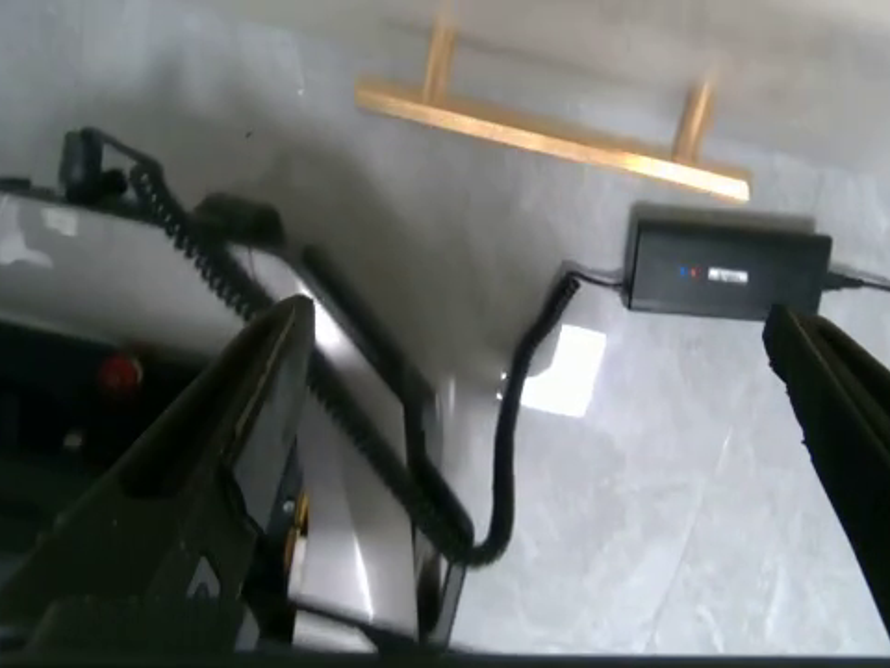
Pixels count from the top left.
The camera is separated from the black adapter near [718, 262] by 27 inches.
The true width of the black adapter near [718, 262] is 5 inches.
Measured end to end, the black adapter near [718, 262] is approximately 9 inches.
